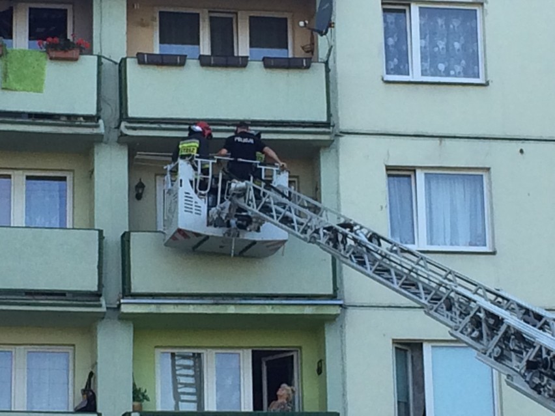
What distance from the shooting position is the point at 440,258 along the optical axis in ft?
104

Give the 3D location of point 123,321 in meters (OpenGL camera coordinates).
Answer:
(-2.56, -1.88, -30.58)

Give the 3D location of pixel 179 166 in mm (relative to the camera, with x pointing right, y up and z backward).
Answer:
(-1576, 670, -29594)

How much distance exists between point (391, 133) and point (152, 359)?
5742 mm

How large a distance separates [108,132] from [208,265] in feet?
9.55

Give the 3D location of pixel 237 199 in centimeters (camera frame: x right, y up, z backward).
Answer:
(-63, 13, -2898)

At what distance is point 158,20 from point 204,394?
22.2 feet

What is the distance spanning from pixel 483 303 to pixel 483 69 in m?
8.36

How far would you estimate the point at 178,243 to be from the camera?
3042 cm

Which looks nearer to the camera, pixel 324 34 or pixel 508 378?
pixel 508 378

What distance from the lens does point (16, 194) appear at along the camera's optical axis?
31.6 meters

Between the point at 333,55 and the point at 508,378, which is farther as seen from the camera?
the point at 333,55

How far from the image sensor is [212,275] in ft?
101

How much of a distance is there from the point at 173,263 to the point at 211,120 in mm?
2639

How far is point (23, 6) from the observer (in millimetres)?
32562

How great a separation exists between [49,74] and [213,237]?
13.6 feet

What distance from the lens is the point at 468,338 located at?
1021 inches

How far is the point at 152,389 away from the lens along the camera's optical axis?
31.0m

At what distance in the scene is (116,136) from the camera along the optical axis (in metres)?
31.4

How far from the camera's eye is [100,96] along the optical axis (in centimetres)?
3144
